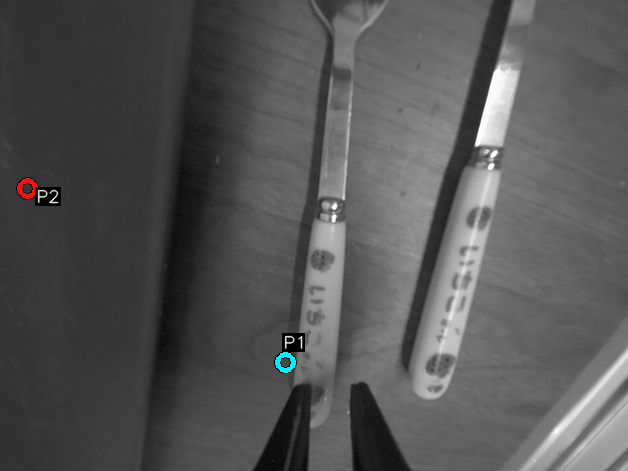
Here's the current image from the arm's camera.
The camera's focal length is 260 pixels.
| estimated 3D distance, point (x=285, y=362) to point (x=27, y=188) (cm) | 9.8 |
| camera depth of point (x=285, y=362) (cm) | 10.5 |
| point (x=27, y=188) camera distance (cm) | 8.6 |
